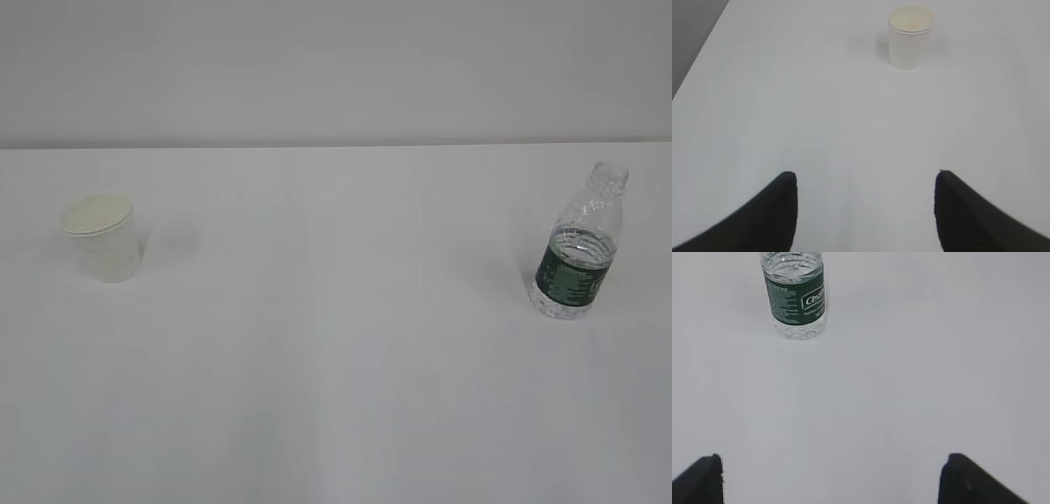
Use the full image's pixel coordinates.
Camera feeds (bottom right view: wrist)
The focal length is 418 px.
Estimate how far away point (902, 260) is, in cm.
53.1
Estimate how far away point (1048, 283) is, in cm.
49.7
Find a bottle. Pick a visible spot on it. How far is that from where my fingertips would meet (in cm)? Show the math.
Where the fingertips would meet: pixel (827, 468), depth ≈ 12.1 cm
Bottle: pixel (794, 270), depth ≈ 38.8 cm
Ahead = object depth − fingertip depth = 38.8 − 12.1 = 26.7 cm
Right of the fingertips ≈ -3.3 cm
Down from the fingertips ≈ -12.8 cm
Straight-line distance = √(ahead² + right² + down²) = √(26.7² + (-3.3)² + (-12.8)²) = 29.8 cm
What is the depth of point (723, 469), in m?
0.363
